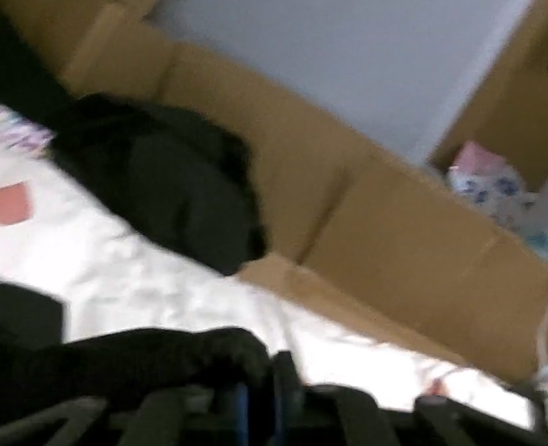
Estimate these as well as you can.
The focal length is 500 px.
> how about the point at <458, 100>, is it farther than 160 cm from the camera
No
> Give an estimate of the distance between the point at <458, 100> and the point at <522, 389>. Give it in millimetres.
Approximately 468 mm
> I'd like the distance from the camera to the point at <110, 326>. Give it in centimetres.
Approximately 47.8 cm
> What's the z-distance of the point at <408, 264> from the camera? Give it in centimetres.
Approximately 68.1 cm
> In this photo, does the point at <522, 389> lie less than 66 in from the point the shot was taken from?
Yes
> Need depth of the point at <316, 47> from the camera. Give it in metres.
Approximately 0.621 m
